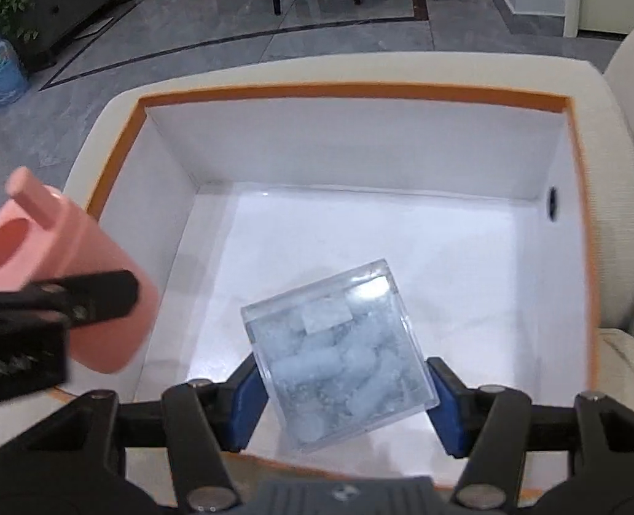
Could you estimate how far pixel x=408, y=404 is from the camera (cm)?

Its depth is about 11.3 centimeters.

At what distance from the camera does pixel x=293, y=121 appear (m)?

0.295 meters or so.

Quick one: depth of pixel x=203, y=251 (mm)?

About 374 millimeters.

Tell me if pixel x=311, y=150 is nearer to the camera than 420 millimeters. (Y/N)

Y

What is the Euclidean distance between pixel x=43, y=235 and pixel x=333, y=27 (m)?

They're about 1.876 meters apart.

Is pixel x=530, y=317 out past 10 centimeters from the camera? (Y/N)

Y

